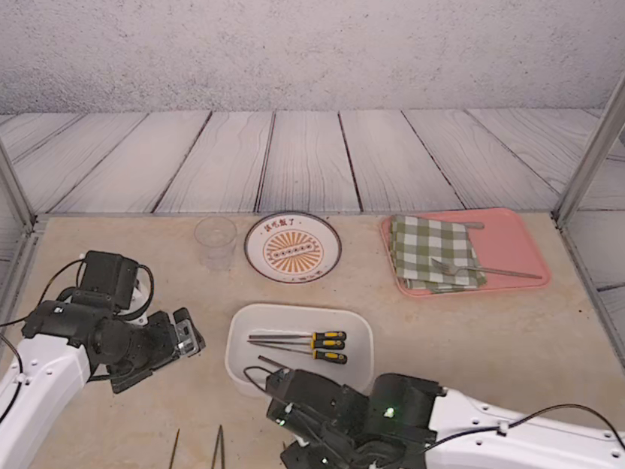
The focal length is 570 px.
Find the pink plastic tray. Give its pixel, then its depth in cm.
(508, 255), 116.1 cm
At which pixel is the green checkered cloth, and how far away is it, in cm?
(415, 243), 116.7 cm
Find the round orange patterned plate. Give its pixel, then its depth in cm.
(291, 246), 117.9 cm
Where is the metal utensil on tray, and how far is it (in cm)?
(445, 268), 112.5 cm
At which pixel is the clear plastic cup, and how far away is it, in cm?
(215, 237), 114.9 cm
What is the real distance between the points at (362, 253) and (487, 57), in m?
0.429
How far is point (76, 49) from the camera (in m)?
0.984
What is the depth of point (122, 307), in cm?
67.1
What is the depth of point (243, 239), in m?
1.165
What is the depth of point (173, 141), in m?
1.134
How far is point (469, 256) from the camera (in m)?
1.144
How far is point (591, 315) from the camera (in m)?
1.074
